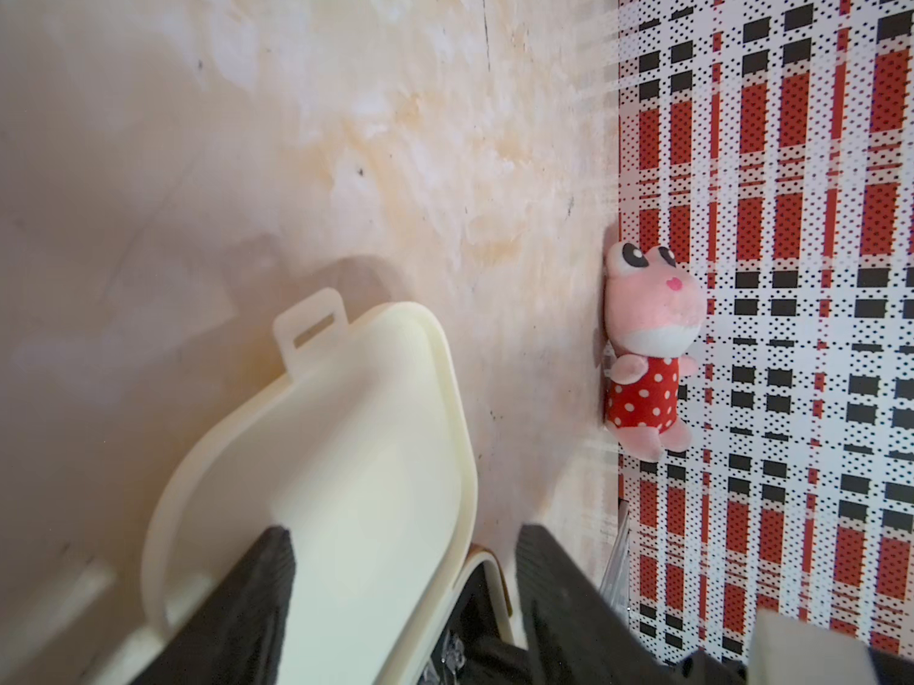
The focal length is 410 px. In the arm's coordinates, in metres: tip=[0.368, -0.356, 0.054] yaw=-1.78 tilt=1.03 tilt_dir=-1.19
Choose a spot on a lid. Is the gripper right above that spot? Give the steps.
Lid: at (342, 458)
Where the gripper would land: (304, 511)
Offset right in the image ≈ 0.014 m
Offset up in the image ≈ 0.011 m
Image right, in the arm's axes = (cos(yaw), sin(yaw)) = (cos(-1.78), sin(-1.78)) = (-0.208, -0.978)
Image up, in the arm's axes = (-sin(yaw), cos(yaw)) = (0.978, -0.208)
Move = offset right × image right + offset up × image up = 0.014 × (-0.208, -0.978) + 0.011 × (0.978, -0.208) = (0.008, -0.016) m
Target = tip + move = (0.368, -0.356) + (0.008, -0.016) = (0.376, -0.372) m
Length of the move = √(0.008² + (-0.016)²) = 0.018 m
Lined up (within 0.02 m)? 0.018 < 0.02, so yes
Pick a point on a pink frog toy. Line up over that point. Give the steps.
Pink frog toy: at (654, 298)
Where the gripper would land: (304, 511)
Offset right in the image ≈ 0.377 m
Offset up in the image ≈ 0.073 m
Image right, in the arm's axes = (cos(yaw), sin(yaw)) = (cos(-1.78), sin(-1.78)) = (-0.208, -0.978)
Image up, in the arm's axes = (-sin(yaw), cos(yaw)) = (0.978, -0.208)
Move = offset right × image right + offset up × image up = 0.377 × (-0.208, -0.978) + 0.073 × (0.978, -0.208) = (-0.007, -0.384) m
Target = tip + move = (0.368, -0.356) + (-0.007, -0.384) = (0.361, -0.740) m
Length of the move = √((-0.007)² + (-0.384)²) = 0.384 m
Lined up before moving (within 0.02 m)? 0.384 ≥ 0.02, so no
